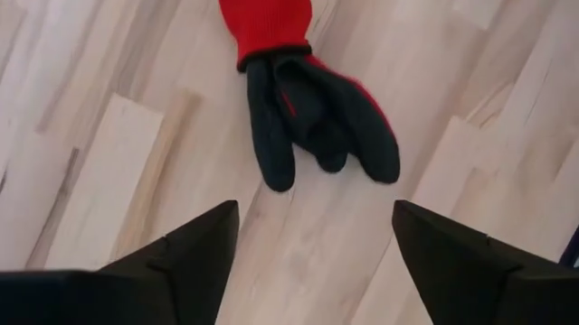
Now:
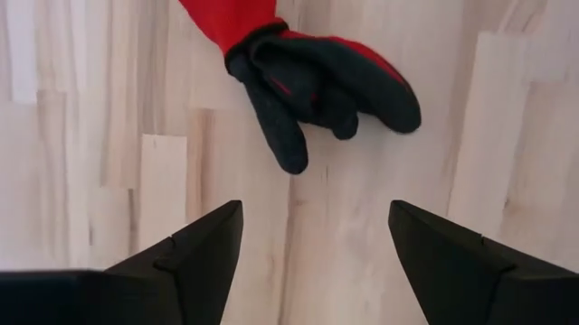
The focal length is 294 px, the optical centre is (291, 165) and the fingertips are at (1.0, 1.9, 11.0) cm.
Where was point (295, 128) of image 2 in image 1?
[288, 148]
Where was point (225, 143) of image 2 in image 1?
[204, 135]
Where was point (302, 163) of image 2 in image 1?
[287, 184]
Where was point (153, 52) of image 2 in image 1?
[157, 14]
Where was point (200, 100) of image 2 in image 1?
[192, 82]
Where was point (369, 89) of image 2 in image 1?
[367, 138]
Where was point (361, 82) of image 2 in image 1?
[363, 129]
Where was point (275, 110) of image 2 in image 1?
[273, 124]
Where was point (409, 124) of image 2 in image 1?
[388, 179]
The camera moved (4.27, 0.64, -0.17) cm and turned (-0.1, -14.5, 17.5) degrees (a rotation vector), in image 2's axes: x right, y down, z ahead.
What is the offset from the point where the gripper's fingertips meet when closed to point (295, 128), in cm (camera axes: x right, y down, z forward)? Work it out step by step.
Same point in image 1: (288, 148)
Lens distortion: small
Corrected for the turn = (288, 148) rotated by (0.1, 14.5, -17.5) degrees = (357, 137)
Disparity in x = 357 - 295 = 62 px
Pixels from centre = 357 - 291 = 66 px
Depth = (focal length * move right - pixels from centre * move ahead) / disparity = (294 * 4.27 - 66 * (-0.17)) / 62 = (1255.38 - (-11.22)) / 62 = 1266.6 / 62 = 20.4 cm
Right of the camera = (x - centre x) * depth / focal length = (295 - 291) * 20.4 / 294 = 0.3 cm
Down from the camera = (y - centre y) * depth / focal length = (128 - 165) * 20.4 / 294 = -2.6 cm
From the fingertips = (right, down, depth) - fingertips = (0.3, -2.6, 20.4) - (1.0, 1.9, 11.0) = (-0.7, -4.5, 9.4) cm
If I closed now, would that point be between the fingertips? no
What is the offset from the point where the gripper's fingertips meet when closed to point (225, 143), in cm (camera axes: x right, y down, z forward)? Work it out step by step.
Same point in image 1: (204, 135)
Lens distortion: small
Corrected for the turn = (204, 135) rotated by (0.1, 14.5, -17.5) degrees = (275, 151)
Disparity in x = 275 - 225 = 50 px
Pixels from centre = 275 - 291 = -16 px
Depth = (focal length * move right - pixels from centre * move ahead) / disparity = (294 * 4.27 - (-16) * (-0.17)) / 50 = (1255.38 - 2.72) / 50 = 1252.66 / 50 = 25.1 cm
Right of the camera = (x - centre x) * depth / focal length = (225 - 291) * 25.1 / 294 = -5.6 cm
Down from the camera = (y - centre y) * depth / focal length = (143 - 165) * 25.1 / 294 = -1.9 cm
From the fingertips = (right, down, depth) - fingertips = (-5.6, -1.9, 25.1) - (1.0, 1.9, 11.0) = (-6.6, -3.8, 14.1) cm
If I closed now, would that point be between the fingertips? no
